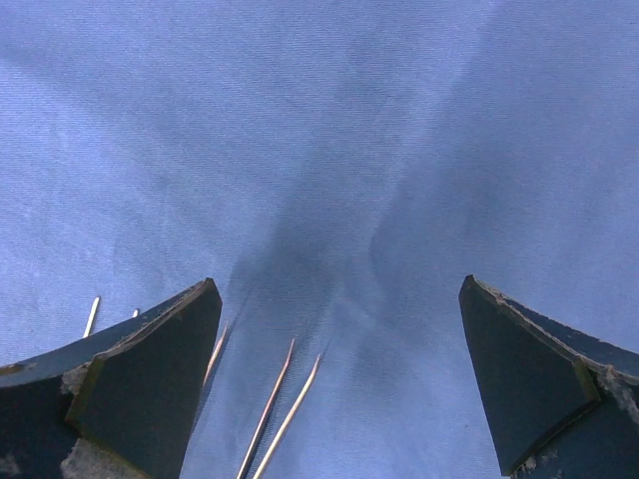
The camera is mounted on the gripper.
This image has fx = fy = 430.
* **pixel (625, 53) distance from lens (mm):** 159
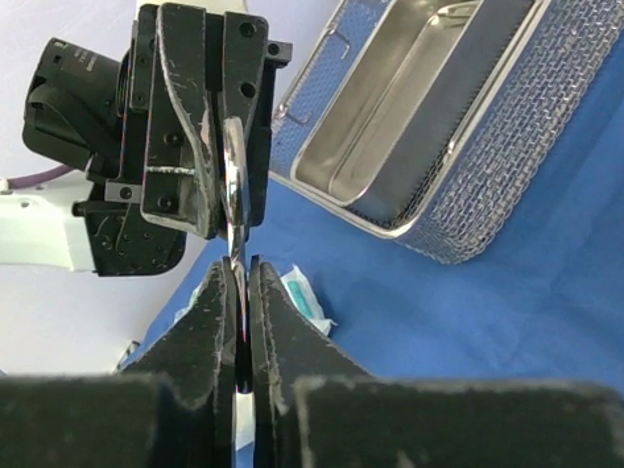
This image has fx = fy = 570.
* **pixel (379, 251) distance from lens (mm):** 477
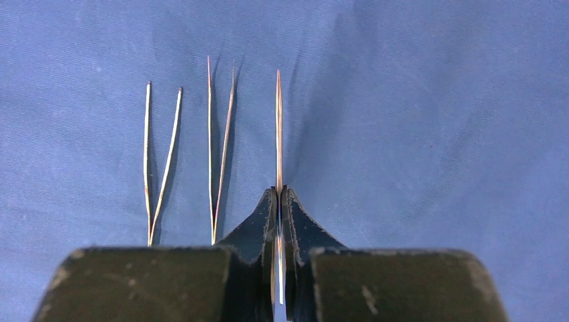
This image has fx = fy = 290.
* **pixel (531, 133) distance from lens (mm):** 175
